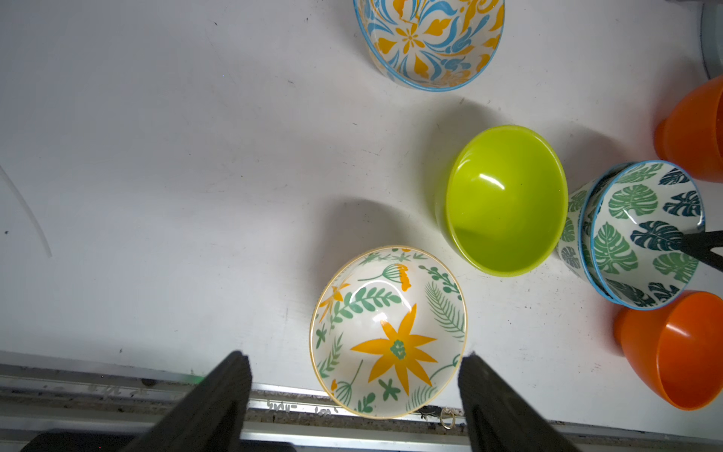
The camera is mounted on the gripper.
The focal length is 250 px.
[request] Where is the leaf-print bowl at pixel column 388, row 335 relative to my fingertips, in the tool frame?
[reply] right 2.7 cm, down 10.2 cm and forward 9.9 cm
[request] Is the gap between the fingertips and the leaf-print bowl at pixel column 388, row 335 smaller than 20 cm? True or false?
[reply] true
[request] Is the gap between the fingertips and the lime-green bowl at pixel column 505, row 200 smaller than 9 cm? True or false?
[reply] false
